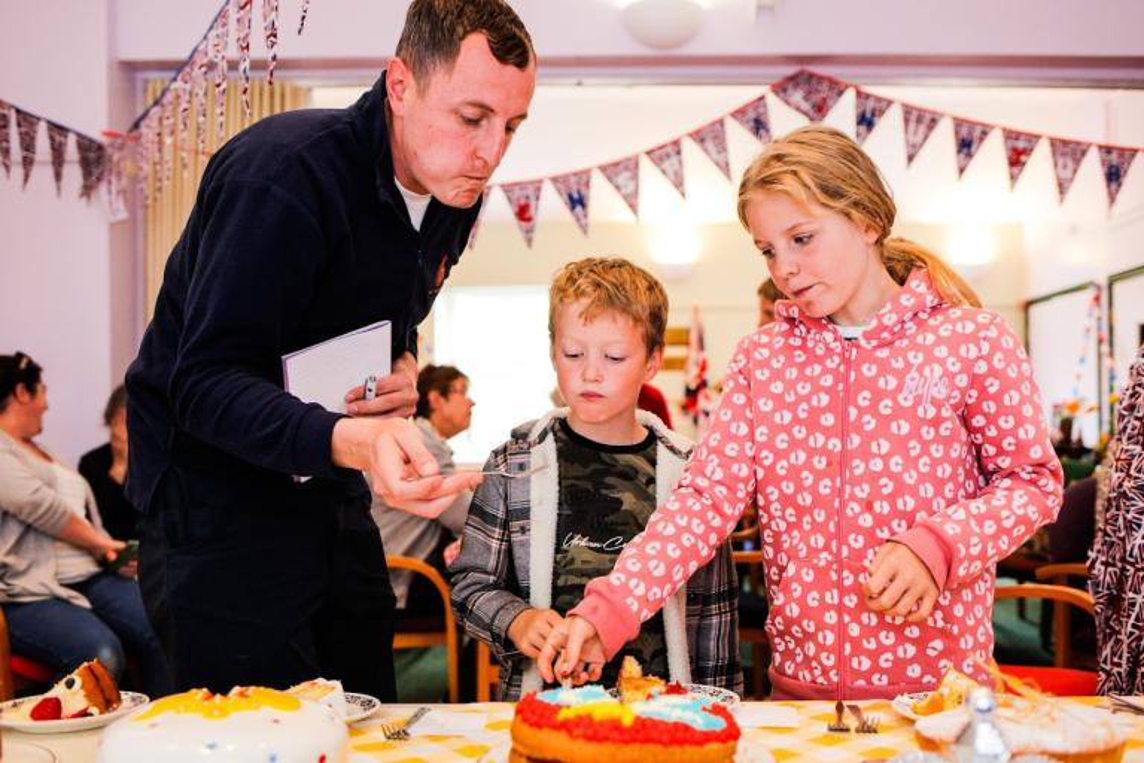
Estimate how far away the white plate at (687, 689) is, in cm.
136.0
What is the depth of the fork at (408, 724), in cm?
124.8
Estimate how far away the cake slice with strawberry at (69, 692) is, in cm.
136.5
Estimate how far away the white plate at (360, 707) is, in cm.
132.2
